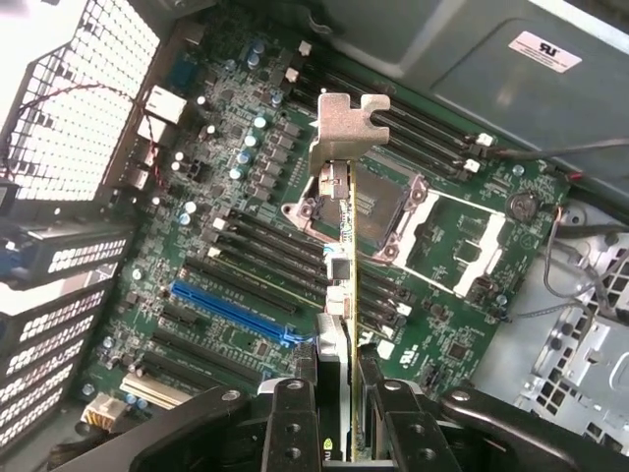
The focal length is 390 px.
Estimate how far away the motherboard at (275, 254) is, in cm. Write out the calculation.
Actual size ≈ 30.1 cm
Edge pixels: (126, 186), (484, 349)
Size in pixels = √((484 - 126)² + (349 - 186)²) = 393 px
Depth = focal length × actual size / size in pixels = 390 × 30.1 / 393 = 29.9 cm
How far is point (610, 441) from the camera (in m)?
0.254
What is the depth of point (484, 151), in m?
0.272
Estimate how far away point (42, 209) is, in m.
0.205
